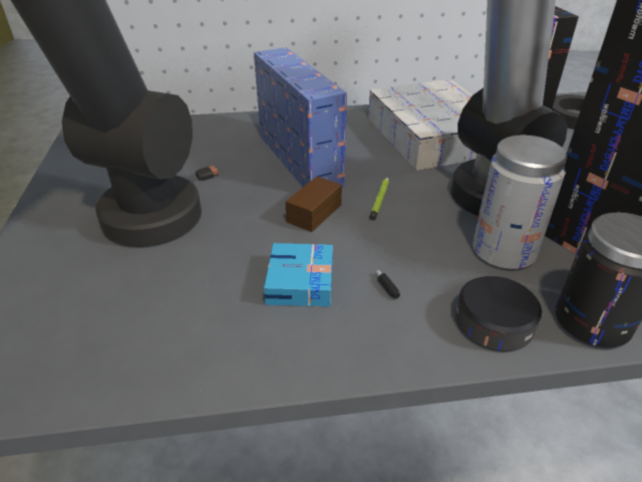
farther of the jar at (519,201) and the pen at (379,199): the pen
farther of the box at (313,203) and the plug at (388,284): the box
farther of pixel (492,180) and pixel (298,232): pixel (298,232)
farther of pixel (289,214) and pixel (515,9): pixel (289,214)
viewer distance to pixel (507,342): 20.4 inches
